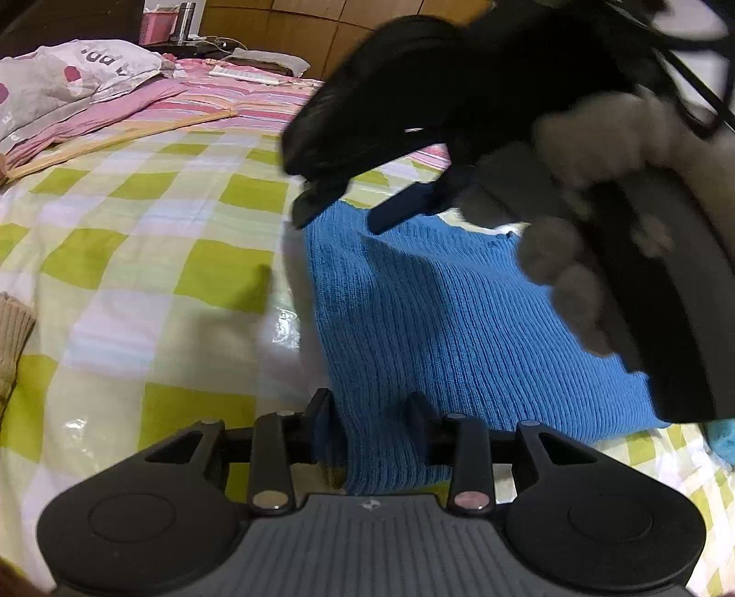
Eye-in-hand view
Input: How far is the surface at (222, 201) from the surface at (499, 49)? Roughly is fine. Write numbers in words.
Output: two hundred forty-eight millimetres
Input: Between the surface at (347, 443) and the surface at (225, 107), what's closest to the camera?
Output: the surface at (347, 443)
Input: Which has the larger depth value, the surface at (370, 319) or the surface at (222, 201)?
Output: the surface at (222, 201)
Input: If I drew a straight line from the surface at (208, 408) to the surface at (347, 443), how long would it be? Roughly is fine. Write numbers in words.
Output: sixty-seven millimetres
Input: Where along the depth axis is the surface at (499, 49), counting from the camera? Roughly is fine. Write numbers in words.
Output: sixty-five millimetres
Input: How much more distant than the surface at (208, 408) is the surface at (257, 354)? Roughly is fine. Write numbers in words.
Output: twenty-eight millimetres
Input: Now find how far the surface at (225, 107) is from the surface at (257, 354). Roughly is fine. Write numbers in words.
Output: five hundred ninety-two millimetres
